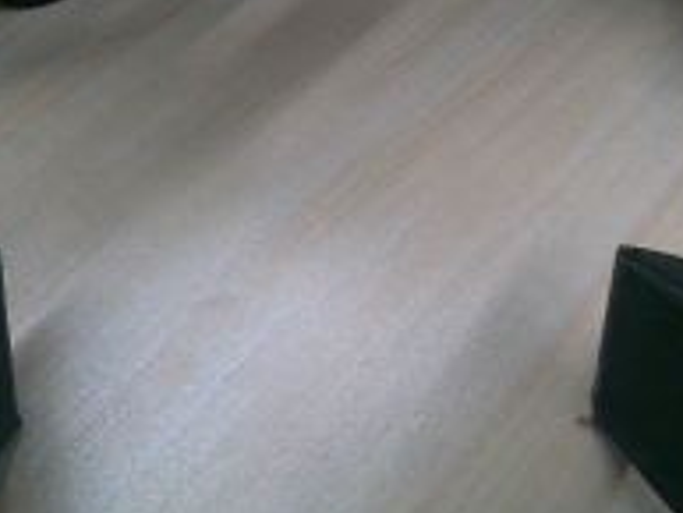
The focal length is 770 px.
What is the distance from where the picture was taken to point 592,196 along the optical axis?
0.126 m

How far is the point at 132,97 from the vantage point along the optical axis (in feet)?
0.407

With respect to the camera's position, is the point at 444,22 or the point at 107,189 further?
the point at 444,22

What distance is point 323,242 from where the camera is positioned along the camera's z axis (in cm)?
11.6

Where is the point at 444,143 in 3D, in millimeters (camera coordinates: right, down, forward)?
(16, -18, 127)

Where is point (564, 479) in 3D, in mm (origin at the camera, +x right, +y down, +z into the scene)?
(28, 29, 104)

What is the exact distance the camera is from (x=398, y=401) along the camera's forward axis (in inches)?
4.15

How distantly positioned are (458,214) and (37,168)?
6.6cm

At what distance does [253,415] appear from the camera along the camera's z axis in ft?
0.333

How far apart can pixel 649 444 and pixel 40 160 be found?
0.301ft

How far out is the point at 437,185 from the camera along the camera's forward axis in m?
0.123

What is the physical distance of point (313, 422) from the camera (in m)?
0.102

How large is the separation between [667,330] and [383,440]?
1.46 inches

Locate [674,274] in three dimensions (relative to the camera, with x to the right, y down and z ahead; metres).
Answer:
(0.035, 0.002, 0.087)

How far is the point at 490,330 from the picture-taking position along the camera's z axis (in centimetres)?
11.2

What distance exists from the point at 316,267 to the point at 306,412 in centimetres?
2.2

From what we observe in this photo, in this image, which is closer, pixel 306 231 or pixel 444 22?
pixel 306 231

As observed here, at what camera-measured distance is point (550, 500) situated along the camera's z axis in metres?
0.102

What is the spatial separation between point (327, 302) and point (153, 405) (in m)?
0.028

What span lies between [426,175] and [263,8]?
0.044 meters
